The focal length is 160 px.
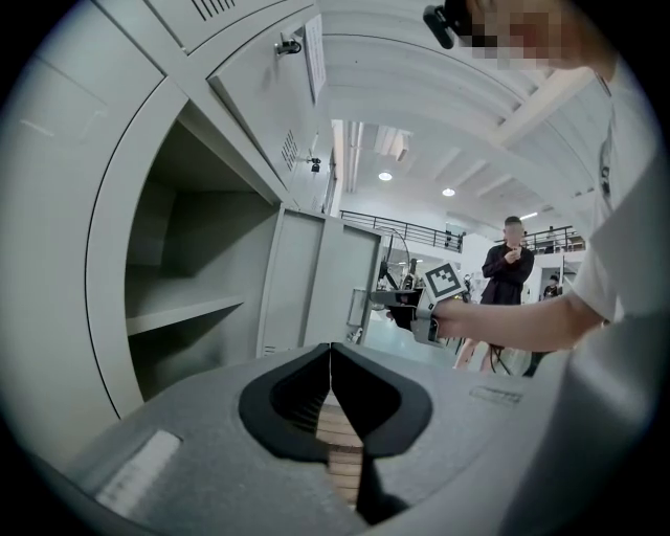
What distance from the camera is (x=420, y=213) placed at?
5.103 metres

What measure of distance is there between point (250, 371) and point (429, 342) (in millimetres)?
320

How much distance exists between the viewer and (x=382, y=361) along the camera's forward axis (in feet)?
0.255

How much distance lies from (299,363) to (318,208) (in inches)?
25.87

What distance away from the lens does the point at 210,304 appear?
223 mm

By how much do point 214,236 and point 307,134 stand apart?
13.58 inches

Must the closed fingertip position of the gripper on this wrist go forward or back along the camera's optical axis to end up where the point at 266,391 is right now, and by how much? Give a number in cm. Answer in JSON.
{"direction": "back", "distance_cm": 5.7}

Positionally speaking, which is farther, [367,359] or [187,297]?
[187,297]

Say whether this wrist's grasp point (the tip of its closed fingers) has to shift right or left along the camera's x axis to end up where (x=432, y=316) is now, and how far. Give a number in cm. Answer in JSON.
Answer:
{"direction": "right", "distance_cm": 18.0}

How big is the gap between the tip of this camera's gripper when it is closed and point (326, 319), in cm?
25.6

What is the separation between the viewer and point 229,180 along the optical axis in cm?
27.4

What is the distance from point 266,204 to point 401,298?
35.2 cm

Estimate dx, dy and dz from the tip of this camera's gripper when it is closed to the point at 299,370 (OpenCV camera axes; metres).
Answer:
(-0.025, 0.001, -0.038)

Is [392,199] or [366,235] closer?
[366,235]

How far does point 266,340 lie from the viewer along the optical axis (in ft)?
1.055

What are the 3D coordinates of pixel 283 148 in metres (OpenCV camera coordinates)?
(-0.092, -0.217, 0.243)

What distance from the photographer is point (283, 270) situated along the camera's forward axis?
32.2 cm

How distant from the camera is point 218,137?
0.118 m

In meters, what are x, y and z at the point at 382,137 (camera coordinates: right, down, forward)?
(1.314, -3.436, 3.420)

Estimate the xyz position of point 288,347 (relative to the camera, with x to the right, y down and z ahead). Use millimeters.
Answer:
(-104, 187, 333)

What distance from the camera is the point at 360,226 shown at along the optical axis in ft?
1.197

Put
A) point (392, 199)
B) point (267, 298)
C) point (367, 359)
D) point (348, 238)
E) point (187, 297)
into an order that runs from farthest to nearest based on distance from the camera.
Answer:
point (392, 199) → point (348, 238) → point (267, 298) → point (187, 297) → point (367, 359)

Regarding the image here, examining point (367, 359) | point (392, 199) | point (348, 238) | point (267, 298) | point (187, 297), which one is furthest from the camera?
point (392, 199)

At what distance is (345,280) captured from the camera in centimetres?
36.7

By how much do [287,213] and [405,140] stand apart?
179.01 inches

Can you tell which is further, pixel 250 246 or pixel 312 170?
pixel 312 170

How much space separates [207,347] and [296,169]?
0.504 m
